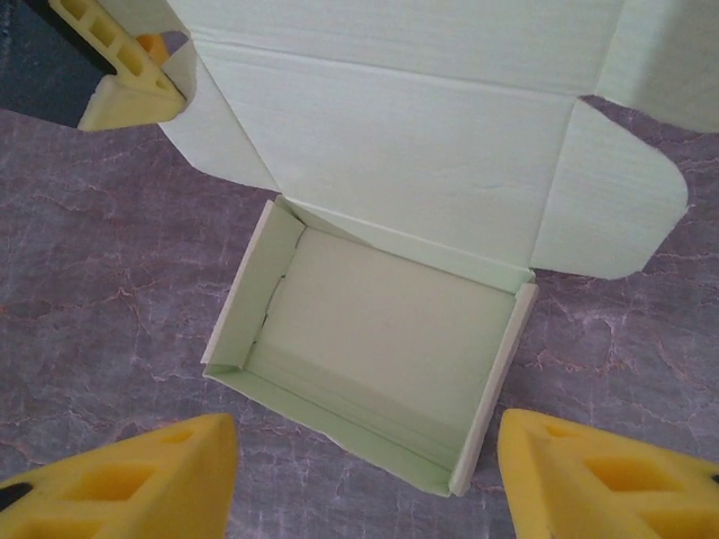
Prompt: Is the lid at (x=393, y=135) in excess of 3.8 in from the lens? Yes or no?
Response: Yes

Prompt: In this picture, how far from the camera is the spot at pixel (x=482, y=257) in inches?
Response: Approx. 8.3 in

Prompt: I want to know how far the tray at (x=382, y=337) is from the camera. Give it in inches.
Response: Approx. 10.0 in

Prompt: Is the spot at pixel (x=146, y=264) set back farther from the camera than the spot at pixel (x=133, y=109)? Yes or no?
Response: Yes

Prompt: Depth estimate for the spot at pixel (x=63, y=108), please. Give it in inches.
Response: Approx. 6.3 in

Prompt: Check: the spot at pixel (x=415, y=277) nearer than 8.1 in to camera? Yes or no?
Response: No

